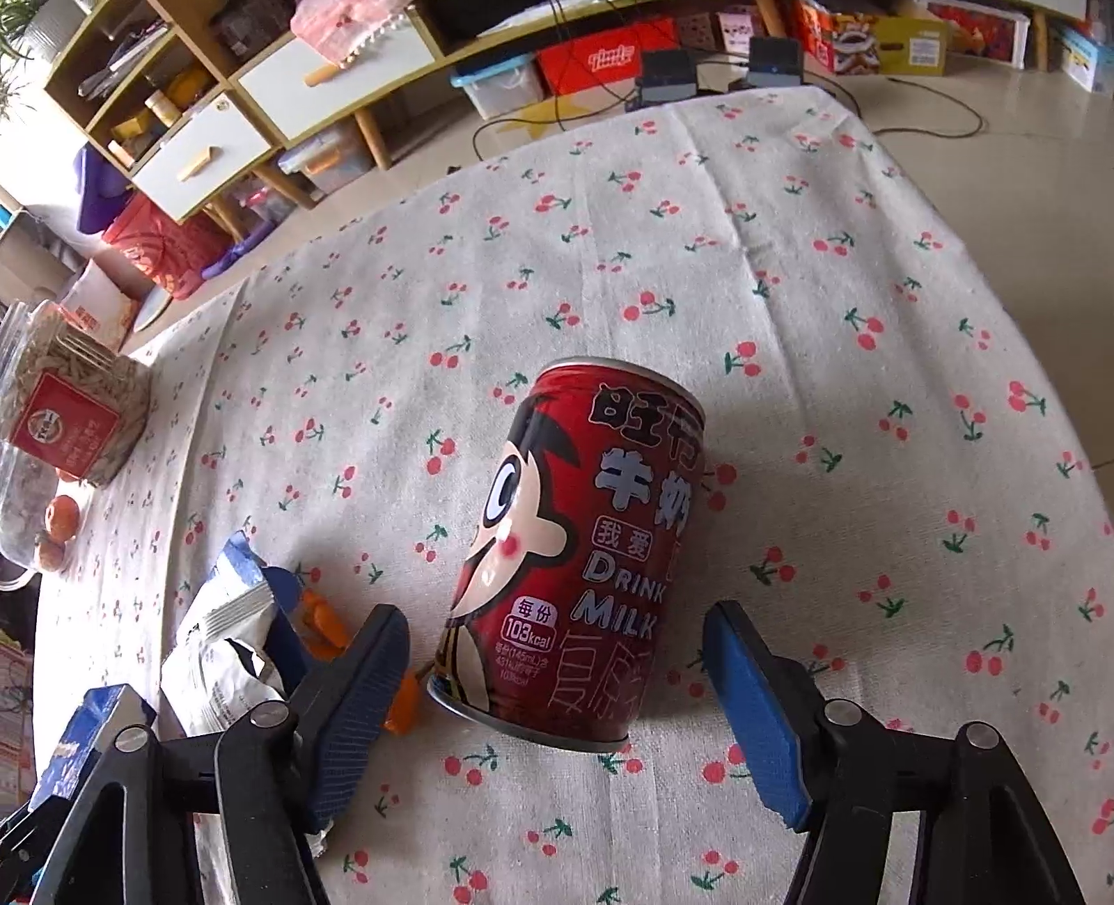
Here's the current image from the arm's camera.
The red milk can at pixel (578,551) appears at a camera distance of 10 cm.
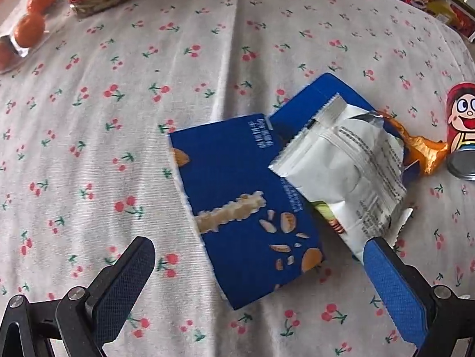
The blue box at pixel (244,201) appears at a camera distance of 12 cm.
